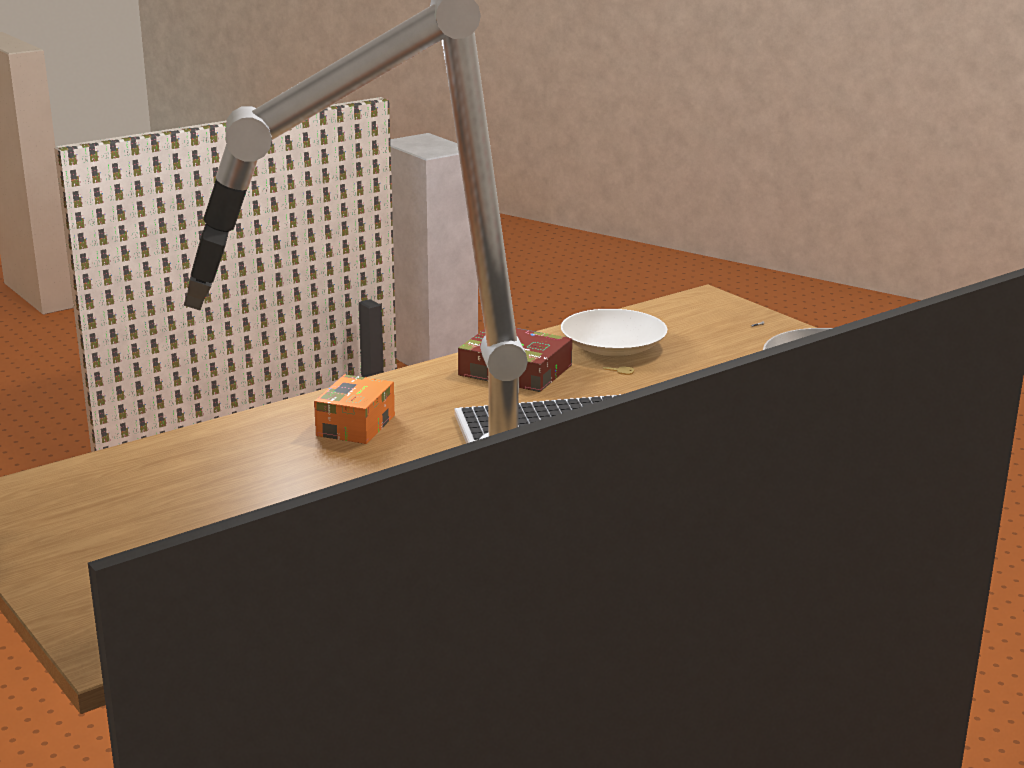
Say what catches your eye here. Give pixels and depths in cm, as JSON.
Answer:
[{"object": "box", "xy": [354, 409], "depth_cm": 220.7}]

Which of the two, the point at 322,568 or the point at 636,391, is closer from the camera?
the point at 322,568

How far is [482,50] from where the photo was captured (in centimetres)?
618.0

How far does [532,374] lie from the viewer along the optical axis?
2.40 metres

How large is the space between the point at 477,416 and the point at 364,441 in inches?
7.18

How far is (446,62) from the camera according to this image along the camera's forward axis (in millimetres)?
1918

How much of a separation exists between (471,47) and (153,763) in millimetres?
964

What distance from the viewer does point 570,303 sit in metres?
5.39

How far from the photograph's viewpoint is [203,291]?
1.93 metres

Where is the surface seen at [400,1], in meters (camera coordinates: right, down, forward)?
(-0.481, -1.650, 6.336)

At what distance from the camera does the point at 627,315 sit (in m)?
2.65

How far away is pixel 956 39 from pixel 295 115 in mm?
3751

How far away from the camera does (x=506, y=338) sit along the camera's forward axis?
2.07 metres

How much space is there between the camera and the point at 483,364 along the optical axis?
243.5cm

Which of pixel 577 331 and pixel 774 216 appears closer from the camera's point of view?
pixel 577 331

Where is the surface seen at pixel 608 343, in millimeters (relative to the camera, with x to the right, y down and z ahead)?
(170, -71, 2590)

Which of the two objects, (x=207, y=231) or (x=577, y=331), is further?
(x=577, y=331)

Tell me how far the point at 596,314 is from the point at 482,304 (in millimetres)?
619
